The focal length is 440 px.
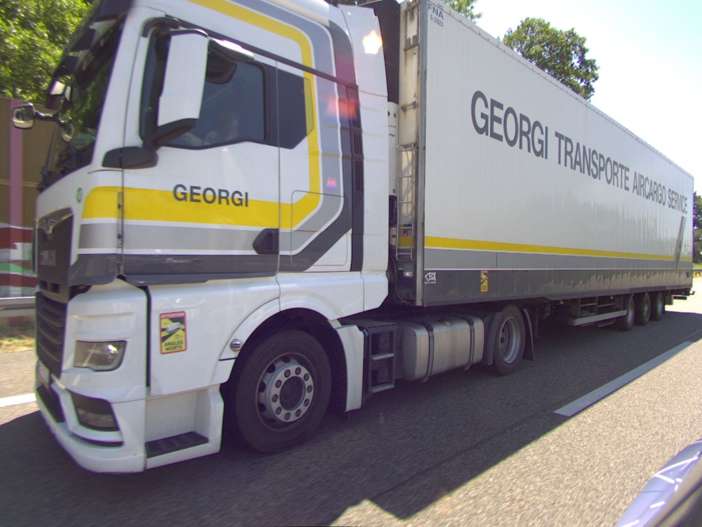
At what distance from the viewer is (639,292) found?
1016 centimetres

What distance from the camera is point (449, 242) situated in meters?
4.68

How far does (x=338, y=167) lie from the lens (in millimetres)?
3716

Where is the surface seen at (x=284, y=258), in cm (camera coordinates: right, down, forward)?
(-51, -4, 329)

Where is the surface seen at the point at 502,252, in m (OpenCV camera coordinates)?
(1.83, -0.13, 5.45)

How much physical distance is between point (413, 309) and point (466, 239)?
4.08 feet

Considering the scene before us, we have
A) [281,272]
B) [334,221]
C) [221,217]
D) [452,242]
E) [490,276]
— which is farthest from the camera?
[490,276]

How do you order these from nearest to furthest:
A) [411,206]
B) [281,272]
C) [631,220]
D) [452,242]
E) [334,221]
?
[281,272], [334,221], [411,206], [452,242], [631,220]

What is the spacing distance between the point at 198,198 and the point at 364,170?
155 cm

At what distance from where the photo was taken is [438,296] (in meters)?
4.58

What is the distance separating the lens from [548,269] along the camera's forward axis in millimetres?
6485

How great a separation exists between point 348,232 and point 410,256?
4.02 feet

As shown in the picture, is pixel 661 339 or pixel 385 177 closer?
pixel 385 177

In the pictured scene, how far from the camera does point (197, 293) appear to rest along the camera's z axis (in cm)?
296

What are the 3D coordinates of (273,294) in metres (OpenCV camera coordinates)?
(-0.59, 0.22, 3.25)

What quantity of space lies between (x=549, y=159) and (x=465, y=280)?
9.02 feet

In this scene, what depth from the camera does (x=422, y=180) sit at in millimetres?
4776

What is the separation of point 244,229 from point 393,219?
1595 millimetres

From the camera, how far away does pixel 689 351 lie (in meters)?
7.46

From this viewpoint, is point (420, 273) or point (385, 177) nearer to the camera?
point (385, 177)

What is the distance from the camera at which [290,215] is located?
3368mm

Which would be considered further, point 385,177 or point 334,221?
point 385,177

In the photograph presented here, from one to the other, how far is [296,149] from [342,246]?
2.88 ft
